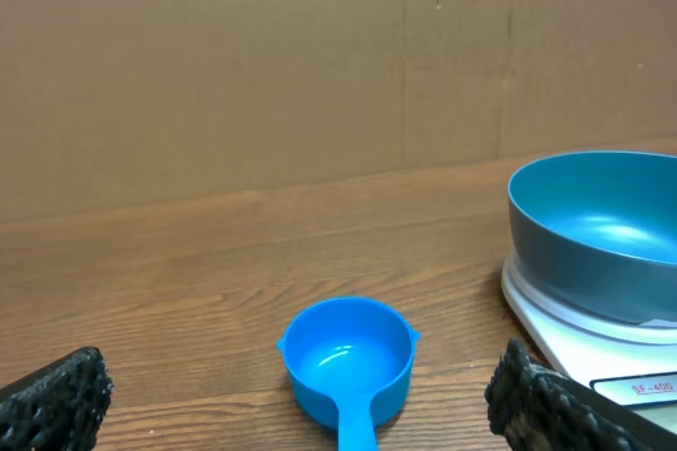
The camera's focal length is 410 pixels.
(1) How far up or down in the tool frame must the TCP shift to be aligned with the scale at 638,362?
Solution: 4.7 inches down
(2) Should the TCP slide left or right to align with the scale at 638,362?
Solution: right
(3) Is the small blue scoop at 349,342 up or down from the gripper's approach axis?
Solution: down
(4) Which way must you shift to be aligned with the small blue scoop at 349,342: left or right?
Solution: right
